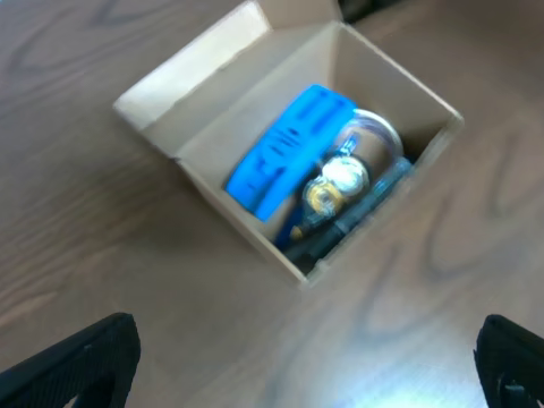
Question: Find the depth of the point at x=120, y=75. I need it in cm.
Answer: 44

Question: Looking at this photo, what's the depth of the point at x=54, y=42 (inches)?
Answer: 18

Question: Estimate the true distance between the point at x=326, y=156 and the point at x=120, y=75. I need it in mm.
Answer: 261

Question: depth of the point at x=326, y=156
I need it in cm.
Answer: 37

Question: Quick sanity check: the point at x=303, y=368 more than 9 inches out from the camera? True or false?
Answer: true

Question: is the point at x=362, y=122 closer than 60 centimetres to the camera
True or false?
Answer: true

